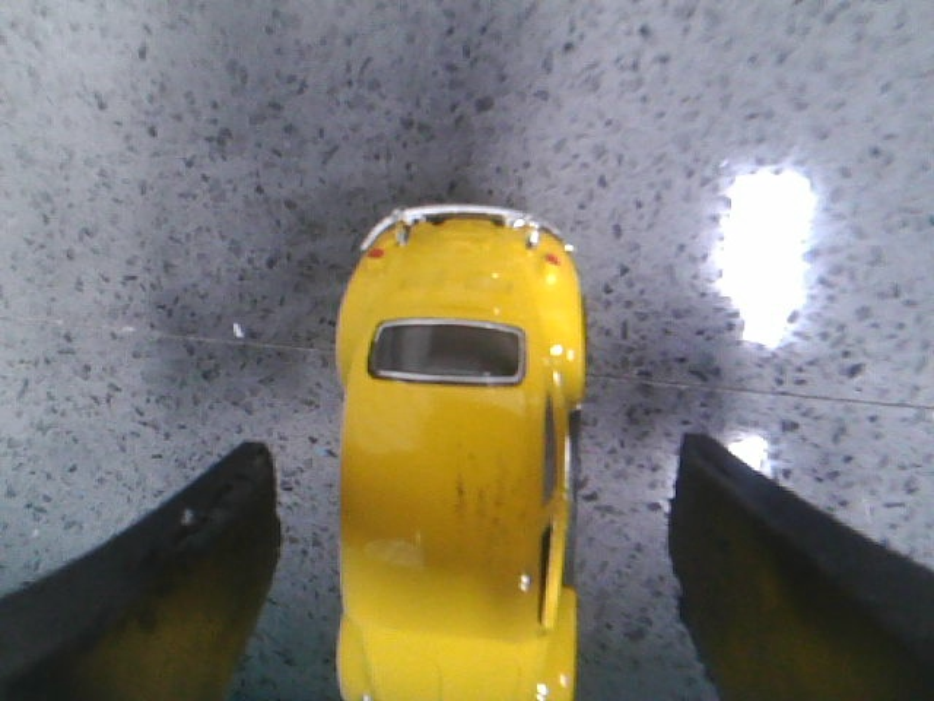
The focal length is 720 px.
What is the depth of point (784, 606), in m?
0.08
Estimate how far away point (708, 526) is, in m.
0.10
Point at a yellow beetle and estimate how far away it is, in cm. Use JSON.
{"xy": [461, 349], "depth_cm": 11.6}
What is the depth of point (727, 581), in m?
0.10
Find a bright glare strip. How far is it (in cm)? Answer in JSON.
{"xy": [766, 225], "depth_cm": 13.6}
